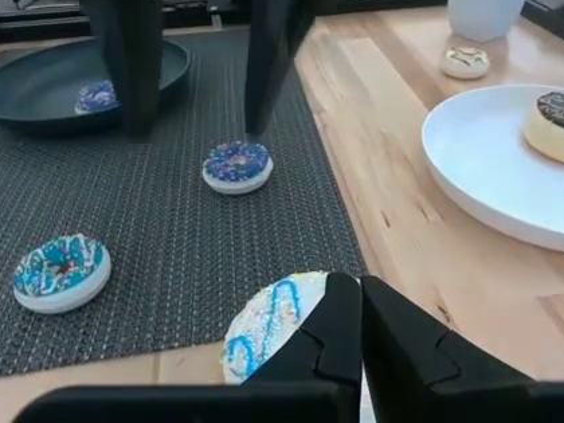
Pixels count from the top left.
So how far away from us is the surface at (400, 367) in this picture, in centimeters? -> 6.9 cm.
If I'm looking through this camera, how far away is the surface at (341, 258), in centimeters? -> 25.6 cm.
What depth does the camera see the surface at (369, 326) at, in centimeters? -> 8.6 cm.
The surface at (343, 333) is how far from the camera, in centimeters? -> 7.4 cm.
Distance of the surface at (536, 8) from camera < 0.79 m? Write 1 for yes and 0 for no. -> 1
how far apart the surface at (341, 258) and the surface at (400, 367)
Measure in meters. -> 0.187 m.
